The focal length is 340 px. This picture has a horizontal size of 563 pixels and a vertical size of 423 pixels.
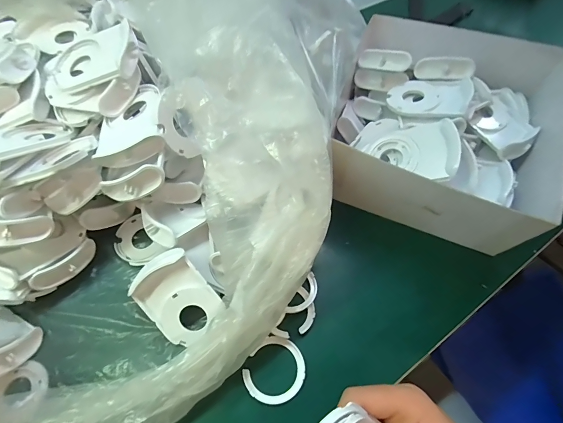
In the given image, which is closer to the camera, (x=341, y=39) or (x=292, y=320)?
(x=292, y=320)

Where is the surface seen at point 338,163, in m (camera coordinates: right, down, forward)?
(0.054, -0.046, 0.325)

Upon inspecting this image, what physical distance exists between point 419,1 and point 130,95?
1.870 ft

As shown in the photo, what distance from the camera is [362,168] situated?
0.313m

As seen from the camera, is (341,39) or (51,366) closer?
(51,366)

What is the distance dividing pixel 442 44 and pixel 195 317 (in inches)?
15.94

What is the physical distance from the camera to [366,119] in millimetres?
387

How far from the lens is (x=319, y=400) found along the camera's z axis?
0.899 ft

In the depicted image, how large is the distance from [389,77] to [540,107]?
15.7 cm

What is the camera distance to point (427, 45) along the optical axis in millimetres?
398

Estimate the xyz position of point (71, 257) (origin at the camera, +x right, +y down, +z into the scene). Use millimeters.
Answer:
(-182, 40, 293)

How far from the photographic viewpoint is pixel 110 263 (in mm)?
325

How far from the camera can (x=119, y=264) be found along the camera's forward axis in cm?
32.4

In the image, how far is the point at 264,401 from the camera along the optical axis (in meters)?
0.270

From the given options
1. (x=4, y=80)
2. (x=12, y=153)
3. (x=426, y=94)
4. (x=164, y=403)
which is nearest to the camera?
(x=164, y=403)

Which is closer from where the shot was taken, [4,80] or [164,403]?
[164,403]

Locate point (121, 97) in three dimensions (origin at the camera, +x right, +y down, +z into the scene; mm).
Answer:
(-136, -97, 287)

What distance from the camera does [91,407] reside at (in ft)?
0.756

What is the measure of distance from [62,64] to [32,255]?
17.1 centimetres

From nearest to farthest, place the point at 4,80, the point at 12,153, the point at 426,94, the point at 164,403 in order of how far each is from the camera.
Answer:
the point at 164,403 < the point at 12,153 < the point at 4,80 < the point at 426,94

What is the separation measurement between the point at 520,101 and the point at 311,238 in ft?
1.002

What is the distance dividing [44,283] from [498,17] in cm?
90.8

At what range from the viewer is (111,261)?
0.326 meters
